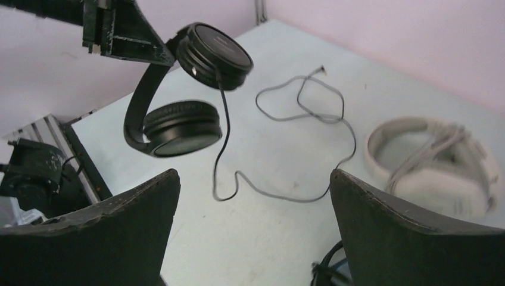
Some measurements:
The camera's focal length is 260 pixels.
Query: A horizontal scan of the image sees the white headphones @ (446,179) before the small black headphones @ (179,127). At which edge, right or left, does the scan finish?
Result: left
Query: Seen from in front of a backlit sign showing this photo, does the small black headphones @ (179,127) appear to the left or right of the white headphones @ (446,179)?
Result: left
